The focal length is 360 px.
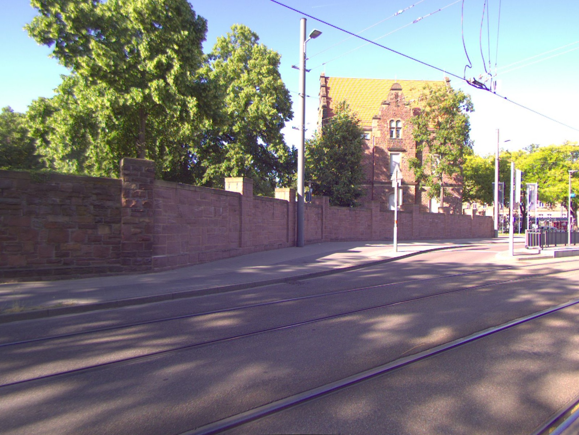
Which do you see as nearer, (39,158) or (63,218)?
(63,218)

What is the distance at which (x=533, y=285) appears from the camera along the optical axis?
28.0 feet

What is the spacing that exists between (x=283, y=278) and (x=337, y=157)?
18077 millimetres

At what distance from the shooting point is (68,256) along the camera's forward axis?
8.43m

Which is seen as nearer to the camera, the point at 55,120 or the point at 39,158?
the point at 55,120

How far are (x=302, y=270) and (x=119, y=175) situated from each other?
206 inches

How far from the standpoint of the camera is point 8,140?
62.0 m

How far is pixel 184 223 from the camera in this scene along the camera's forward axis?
34.0ft

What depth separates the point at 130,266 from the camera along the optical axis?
903 cm

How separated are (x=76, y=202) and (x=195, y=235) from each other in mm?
3301

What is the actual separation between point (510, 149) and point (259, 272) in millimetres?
57388

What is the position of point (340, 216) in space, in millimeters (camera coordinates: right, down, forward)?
(3241, -60, 22378)

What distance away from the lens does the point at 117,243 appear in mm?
8907

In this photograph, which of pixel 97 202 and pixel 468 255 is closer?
pixel 97 202

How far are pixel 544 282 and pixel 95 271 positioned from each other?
11017 millimetres

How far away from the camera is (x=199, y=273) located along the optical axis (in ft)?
29.2

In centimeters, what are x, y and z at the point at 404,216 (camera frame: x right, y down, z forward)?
(876, -3, 2672)

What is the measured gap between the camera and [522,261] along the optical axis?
1368 centimetres

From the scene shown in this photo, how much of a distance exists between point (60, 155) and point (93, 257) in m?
8.53

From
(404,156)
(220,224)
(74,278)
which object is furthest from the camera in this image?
(404,156)

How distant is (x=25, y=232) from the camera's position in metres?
8.00

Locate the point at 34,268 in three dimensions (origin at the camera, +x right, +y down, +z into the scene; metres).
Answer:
(-5.57, 1.07, 8.03)

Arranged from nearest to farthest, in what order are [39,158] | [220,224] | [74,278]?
[74,278], [220,224], [39,158]
